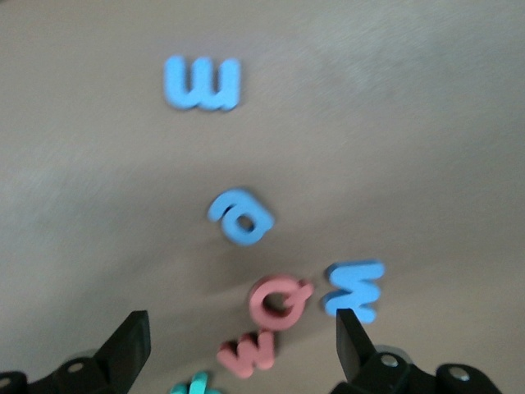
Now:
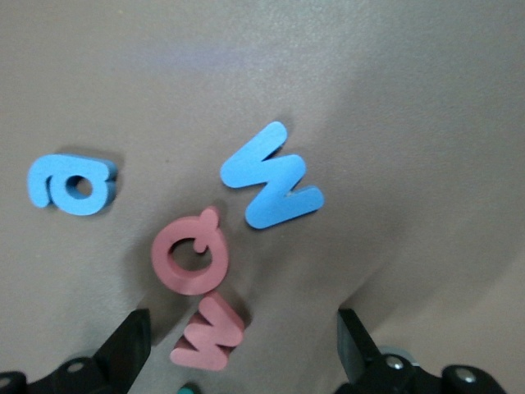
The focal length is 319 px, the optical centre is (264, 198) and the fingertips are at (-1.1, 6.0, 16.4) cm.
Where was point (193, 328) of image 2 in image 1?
[245, 344]
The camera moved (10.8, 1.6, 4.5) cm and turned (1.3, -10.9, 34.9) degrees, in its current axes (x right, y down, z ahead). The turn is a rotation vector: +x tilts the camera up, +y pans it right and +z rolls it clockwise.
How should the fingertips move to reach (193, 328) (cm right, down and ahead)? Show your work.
Match in image 1: (245, 344)
Lens distortion: small
Corrected for the turn = (245, 344) rotated by (-1.3, 10.9, -34.9) degrees = (396, 323)
Shift in x = 396 - 193 = 203 px
Pixels from centre = 396 - 264 = 132 px
Depth = (focal length × move right - pixels from centre × move ahead) / shift = (319 × 10.8 - 132 × 4.5) / 203 = (3445.2 - 594) / 203 = 2851.2 / 203 = 14.0 cm
Right of the camera = (x - centre x) × depth / focal length = (193 - 264) × 14.0 / 319 = -3.1 cm
Down from the camera = (y - centre y) × depth / focal length = (328 - 198) × 14.0 / 319 = 5.7 cm
From the fingertips = (right, down, depth) - fingertips = (-3.1, 5.7, 14.0) - (-1.1, 6.0, 16.4) = (-2.0, -0.3, -2.4) cm
Is that point where the fingertips would close? maybe
